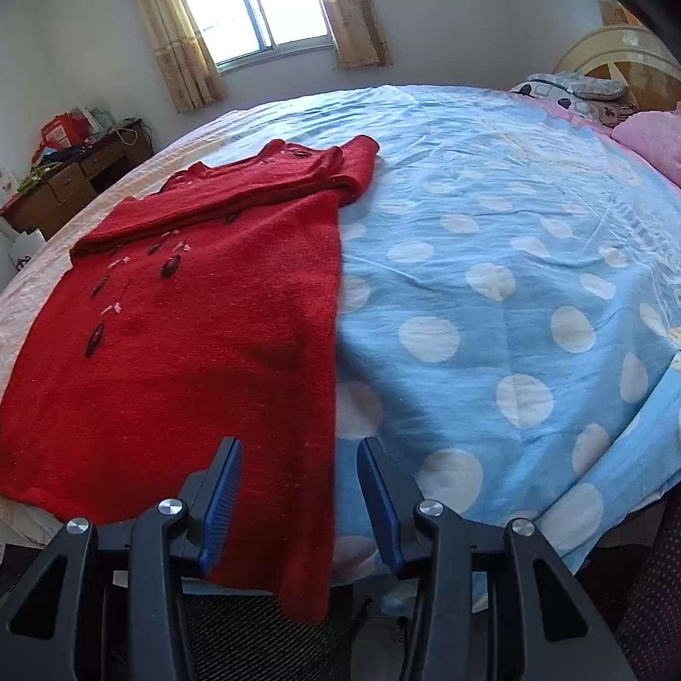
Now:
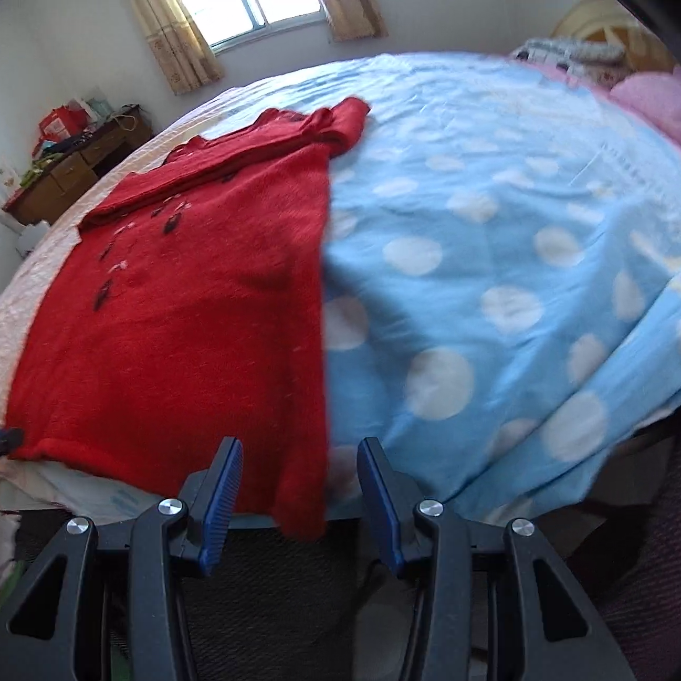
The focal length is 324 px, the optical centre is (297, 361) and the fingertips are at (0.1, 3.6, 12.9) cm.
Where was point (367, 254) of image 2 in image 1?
[382, 335]
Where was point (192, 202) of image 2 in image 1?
[193, 243]
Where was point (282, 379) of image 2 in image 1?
[291, 468]
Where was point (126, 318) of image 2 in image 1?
[120, 375]
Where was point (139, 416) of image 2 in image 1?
[136, 488]
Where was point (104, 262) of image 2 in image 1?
[96, 300]
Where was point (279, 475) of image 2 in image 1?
[285, 563]
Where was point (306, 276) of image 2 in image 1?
[319, 359]
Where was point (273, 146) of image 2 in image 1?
[281, 188]
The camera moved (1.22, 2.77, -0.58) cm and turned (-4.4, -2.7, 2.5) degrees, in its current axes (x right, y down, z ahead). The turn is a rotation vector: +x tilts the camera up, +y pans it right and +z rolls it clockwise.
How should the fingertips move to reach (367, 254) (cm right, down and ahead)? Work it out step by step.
Match in image 1: (382, 335)
Lens distortion: too large to triangulate
Estimated depth ≈ 15.5 cm
Right of the camera ≈ 3.5 cm
Down from the camera ≈ -5.4 cm
From the fingertips = (right, down, depth) - fingertips = (3.5, -5.4, 15.5) - (0.1, 3.6, 12.9) = (3.4, -9.0, 2.6) cm
Would the fingertips close on that exact spot? no
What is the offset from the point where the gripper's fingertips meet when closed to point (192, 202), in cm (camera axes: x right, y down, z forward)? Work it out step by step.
Match in image 1: (193, 243)
Lens distortion: too large to triangulate
Estimated depth ≈ 25.7 cm
Right of the camera ≈ -9.5 cm
Down from the camera ≈ -14.4 cm
From the fingertips = (right, down, depth) - fingertips = (-9.5, -14.4, 25.7) - (0.1, 3.6, 12.9) = (-9.6, -18.0, 12.8) cm
Would the fingertips close on that exact spot? no
